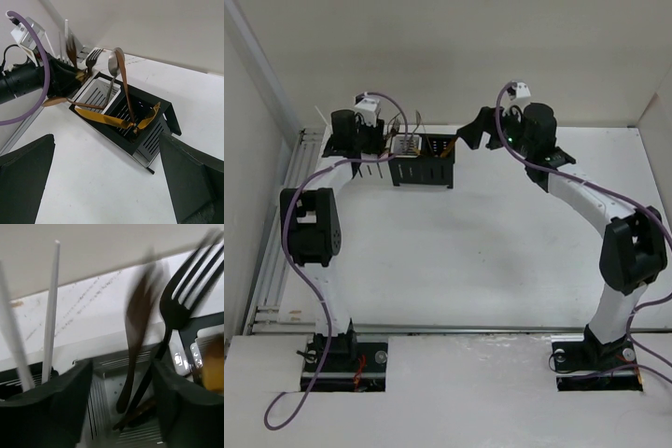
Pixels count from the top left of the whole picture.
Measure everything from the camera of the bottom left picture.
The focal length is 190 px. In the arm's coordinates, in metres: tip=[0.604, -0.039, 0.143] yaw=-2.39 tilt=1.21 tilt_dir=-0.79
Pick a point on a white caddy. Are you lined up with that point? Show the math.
White caddy: at (117, 362)
Spot straight below the gripper: (120, 362)
Offset right in the image ≈ -0.003 m
Offset up in the image ≈ 0.000 m
Image right, in the arm's axes = (cos(yaw), sin(yaw)) = (cos(-2.39), sin(-2.39)) = (-0.731, -0.683)
Image up, in the arm's axes = (-sin(yaw), cos(yaw)) = (0.683, -0.731)
Move = offset right × image right + offset up × image up = -0.003 × (-0.731, -0.683) + 0.000 × (0.683, -0.731) = (0.002, 0.002) m
New position = tip + move = (0.604, -0.039) + (0.002, 0.002) = (0.606, -0.037) m
Length of the move = √(0.002² + 0.002²) = 0.003 m
Lined up (within 0.02 m)? 0.003 < 0.02, so yes
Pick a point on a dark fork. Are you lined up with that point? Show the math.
Dark fork: at (179, 310)
Spot straight below the gripper: (120, 362)
Offset right in the image ≈ 0.042 m
Offset up in the image ≈ 0.026 m
Image right, in the arm's axes = (cos(yaw), sin(yaw)) = (cos(-2.39), sin(-2.39)) = (-0.731, -0.683)
Image up, in the arm's axes = (-sin(yaw), cos(yaw)) = (0.683, -0.731)
Move = offset right × image right + offset up × image up = 0.042 × (-0.731, -0.683) + 0.026 × (0.683, -0.731) = (-0.013, -0.048) m
New position = tip + move = (0.604, -0.039) + (-0.013, -0.048) = (0.591, -0.087) m
Length of the move = √((-0.013)² + (-0.048)²) = 0.050 m
Lined up (within 0.02 m)? 0.050 ≥ 0.02, so no
